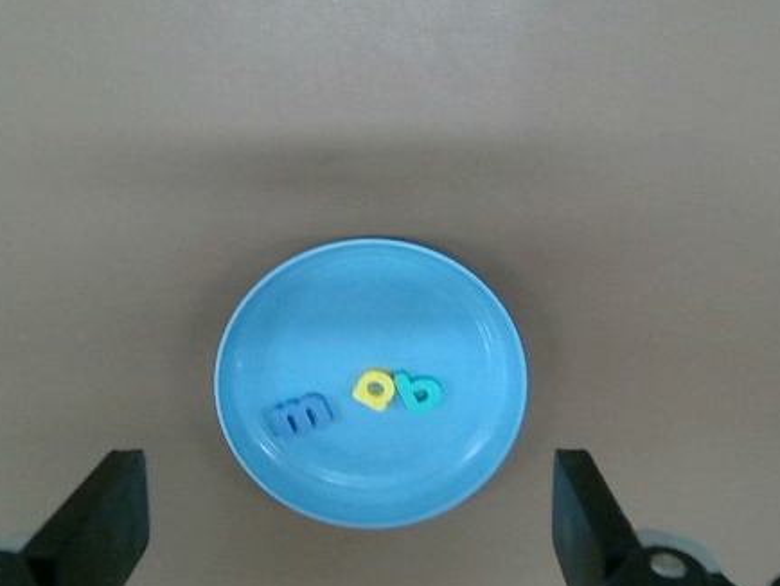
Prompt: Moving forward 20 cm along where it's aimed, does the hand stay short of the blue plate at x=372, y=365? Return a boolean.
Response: true

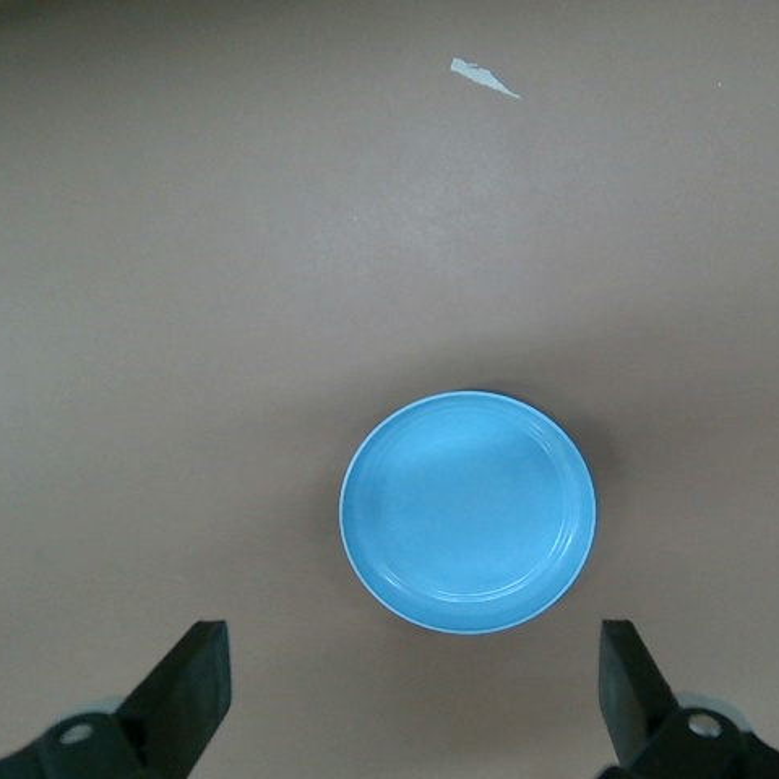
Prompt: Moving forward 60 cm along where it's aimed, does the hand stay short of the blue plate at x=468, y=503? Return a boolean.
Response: false

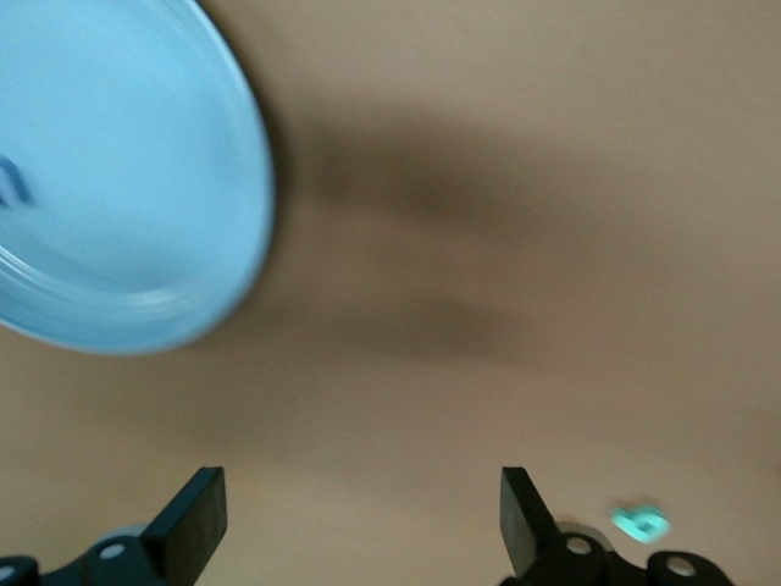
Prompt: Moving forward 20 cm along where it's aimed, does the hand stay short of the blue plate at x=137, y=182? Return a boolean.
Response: false

